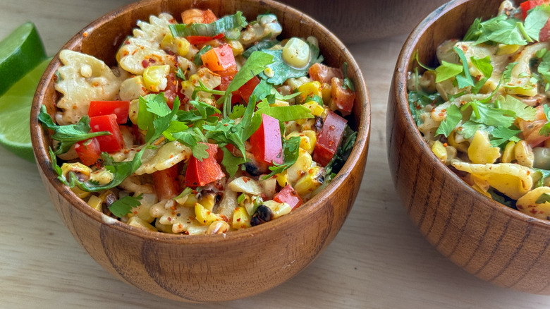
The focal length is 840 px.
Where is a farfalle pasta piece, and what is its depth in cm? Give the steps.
Position in the image: (501, 176)
Edges: (451, 164), (532, 185)
Size in the image = √((532 − 451)² + (185 − 164)²) = 84 px
Physical size ≈ 3.3 cm
Depth = focal length × physical size ÷ size in the image = 840 × 3.3 ÷ 84 = 33.0 cm
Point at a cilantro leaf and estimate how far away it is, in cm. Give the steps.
Position in the image: (68, 131)
Edges: (38, 119), (109, 134)
Size in the image = √((109 − 38)² + (134 − 119)²) = 73 px
Physical size ≈ 2.9 cm
Depth = focal length × physical size ÷ size in the image = 840 × 2.9 ÷ 73 = 33.4 cm
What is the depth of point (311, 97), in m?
0.353
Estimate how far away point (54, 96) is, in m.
0.348
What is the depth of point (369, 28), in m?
0.437
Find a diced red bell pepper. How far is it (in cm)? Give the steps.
Position in the image: (328, 138)
Edges: (319, 164), (337, 115)
Size in the image = √((337 − 319)² + (164 − 115)²) = 52 px
Physical size ≈ 2.2 cm
Depth = focal length × physical size ÷ size in the image = 840 × 2.2 ÷ 52 = 35.5 cm
